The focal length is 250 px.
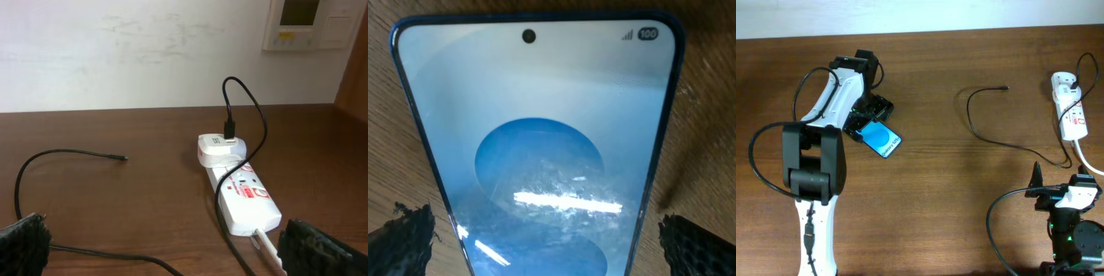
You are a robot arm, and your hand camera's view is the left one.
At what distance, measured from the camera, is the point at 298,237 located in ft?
0.29

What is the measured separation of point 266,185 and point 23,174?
1.244 feet

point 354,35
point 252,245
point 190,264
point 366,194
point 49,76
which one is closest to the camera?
point 190,264

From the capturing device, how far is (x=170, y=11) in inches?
20.69

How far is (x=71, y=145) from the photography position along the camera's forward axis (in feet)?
1.49

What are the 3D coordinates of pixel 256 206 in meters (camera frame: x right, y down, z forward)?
(0.088, 0.083, 0.312)

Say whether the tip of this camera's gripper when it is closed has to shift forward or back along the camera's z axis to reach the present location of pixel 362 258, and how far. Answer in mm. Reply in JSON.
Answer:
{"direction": "back", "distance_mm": 29}

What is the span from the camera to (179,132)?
519 mm

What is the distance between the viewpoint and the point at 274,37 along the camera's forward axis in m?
0.58

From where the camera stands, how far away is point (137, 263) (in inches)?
10.34

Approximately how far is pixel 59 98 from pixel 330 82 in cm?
69.5

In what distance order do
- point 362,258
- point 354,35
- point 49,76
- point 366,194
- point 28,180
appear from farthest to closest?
point 354,35 > point 49,76 > point 366,194 > point 28,180 > point 362,258

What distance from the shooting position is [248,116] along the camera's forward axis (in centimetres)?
60.7

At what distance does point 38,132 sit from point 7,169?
12.2cm

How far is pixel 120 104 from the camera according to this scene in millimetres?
609

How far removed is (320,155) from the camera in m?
0.47

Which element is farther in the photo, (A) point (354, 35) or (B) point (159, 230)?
(A) point (354, 35)

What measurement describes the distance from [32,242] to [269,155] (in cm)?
43.7

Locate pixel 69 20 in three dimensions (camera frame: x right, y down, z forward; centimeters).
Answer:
(-23.9, -24.3, 49.8)

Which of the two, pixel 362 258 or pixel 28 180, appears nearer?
pixel 362 258

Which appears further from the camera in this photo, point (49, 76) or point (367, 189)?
point (49, 76)

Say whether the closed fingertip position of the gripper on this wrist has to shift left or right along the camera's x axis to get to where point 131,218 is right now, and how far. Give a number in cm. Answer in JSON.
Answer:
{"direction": "left", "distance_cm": 6.1}

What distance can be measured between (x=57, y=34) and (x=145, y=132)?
0.28 meters

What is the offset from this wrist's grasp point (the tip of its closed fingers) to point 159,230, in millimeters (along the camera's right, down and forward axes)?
(-23, 78, 208)

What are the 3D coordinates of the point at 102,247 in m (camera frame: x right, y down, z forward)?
(-0.093, 0.125, 0.275)

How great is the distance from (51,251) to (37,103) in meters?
0.42

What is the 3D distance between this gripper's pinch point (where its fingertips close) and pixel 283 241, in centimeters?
4.6
